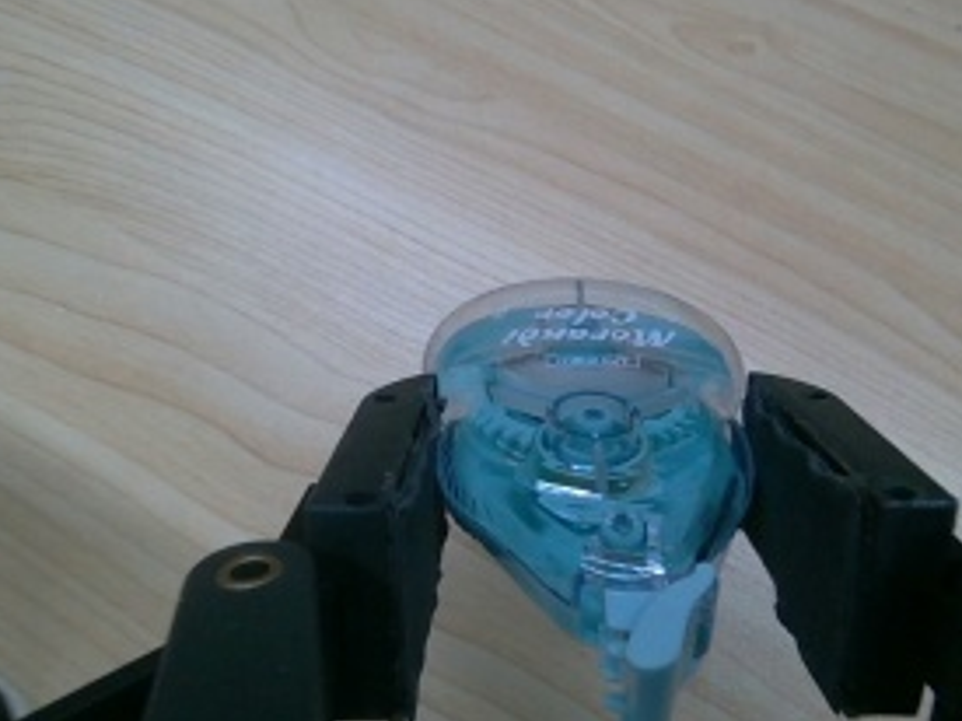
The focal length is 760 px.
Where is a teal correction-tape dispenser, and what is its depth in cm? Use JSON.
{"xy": [585, 369], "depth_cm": 9.0}
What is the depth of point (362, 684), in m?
0.07
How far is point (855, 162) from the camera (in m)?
0.23
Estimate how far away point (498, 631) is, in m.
0.16
